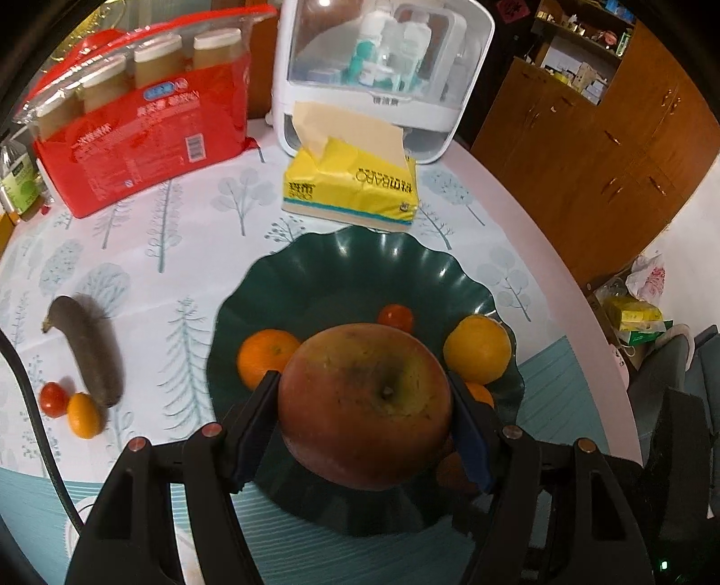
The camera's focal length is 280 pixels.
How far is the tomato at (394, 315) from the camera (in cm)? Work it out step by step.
Real size ≈ 2.6 cm
Endpoints: (380, 311), (413, 322)
Size in pixels = sqrt((413 - 380)^2 + (322 - 311)^2) = 35 px
Depth = focal length * real size / size in pixels = 280 * 2.6 / 35 = 20.8 cm
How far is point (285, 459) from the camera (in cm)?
14.9
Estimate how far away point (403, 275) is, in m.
0.24
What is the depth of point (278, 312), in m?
0.20
